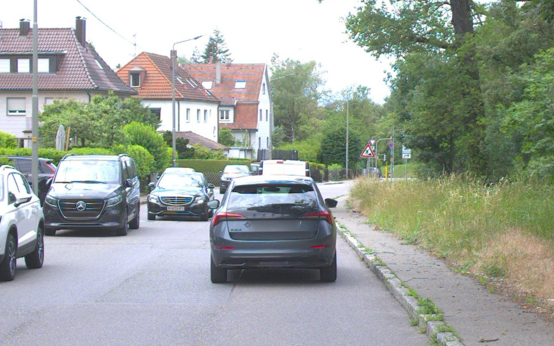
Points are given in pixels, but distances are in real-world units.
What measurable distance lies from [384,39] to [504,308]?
37.4m

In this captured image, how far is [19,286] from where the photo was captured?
1918cm

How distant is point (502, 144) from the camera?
43441 mm

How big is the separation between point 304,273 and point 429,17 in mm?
32117

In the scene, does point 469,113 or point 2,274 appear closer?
point 2,274

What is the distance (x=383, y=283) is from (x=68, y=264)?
644 centimetres

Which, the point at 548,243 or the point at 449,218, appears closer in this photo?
the point at 548,243

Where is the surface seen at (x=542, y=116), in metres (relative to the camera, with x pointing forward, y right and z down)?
(35.18, 6.80, -1.45)

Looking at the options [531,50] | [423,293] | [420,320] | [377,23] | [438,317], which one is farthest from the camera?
[377,23]

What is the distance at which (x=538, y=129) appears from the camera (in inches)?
1389

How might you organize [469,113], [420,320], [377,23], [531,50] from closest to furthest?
[420,320] < [531,50] < [469,113] < [377,23]

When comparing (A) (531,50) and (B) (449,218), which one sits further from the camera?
(A) (531,50)

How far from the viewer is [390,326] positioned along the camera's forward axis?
47.1ft

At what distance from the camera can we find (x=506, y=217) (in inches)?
911

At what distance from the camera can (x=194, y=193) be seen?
4040 cm

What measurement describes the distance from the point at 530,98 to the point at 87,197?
1323cm

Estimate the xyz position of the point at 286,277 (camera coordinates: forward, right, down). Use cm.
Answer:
(1768, 12, 134)

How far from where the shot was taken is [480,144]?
4902cm

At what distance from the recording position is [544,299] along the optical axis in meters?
15.7

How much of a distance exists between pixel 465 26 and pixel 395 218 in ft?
43.9

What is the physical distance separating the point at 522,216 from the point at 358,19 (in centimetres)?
3172

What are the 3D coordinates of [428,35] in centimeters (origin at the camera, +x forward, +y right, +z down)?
(5282, 581, -525)

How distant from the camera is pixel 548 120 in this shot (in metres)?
35.6
